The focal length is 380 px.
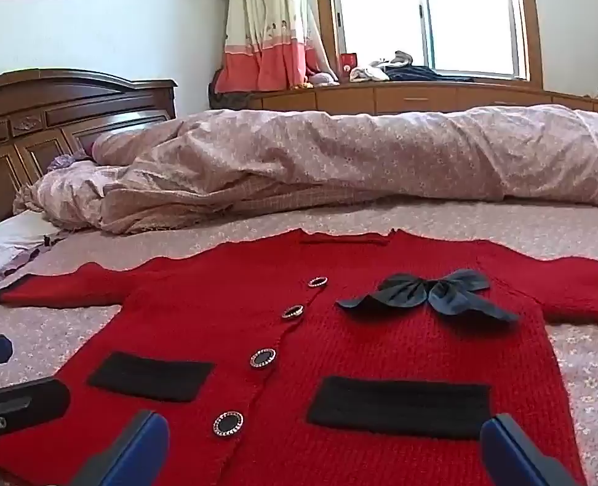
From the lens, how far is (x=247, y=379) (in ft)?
0.858

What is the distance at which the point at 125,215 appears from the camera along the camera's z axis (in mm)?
773

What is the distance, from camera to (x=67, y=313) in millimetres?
437

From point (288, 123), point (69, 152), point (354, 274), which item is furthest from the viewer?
point (69, 152)

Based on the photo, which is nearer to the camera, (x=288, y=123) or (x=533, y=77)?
(x=288, y=123)

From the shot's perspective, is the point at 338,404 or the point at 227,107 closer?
the point at 338,404

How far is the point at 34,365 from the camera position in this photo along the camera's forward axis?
327 mm

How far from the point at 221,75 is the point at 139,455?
9.391ft

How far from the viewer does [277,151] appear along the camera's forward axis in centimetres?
67.6

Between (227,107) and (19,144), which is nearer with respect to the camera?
(19,144)

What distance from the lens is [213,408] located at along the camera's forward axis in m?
0.237

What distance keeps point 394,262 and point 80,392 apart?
36.0 cm

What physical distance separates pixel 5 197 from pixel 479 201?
4.735ft

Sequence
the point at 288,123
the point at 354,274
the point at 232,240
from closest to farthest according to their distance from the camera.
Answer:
the point at 354,274
the point at 232,240
the point at 288,123

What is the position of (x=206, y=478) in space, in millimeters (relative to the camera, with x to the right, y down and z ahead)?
(-56, 132, 180)

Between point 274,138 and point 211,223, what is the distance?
0.659ft

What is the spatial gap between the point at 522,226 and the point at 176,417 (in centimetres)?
54.4

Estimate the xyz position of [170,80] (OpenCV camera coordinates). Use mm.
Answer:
(-804, -1040, 2119)

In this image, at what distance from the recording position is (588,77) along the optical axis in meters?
1.915

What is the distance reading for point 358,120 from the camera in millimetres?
669

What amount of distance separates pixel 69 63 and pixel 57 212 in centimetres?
105.1

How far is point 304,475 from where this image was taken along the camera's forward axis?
0.586 ft

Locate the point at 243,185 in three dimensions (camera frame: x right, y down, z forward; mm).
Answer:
(-103, -109, 694)
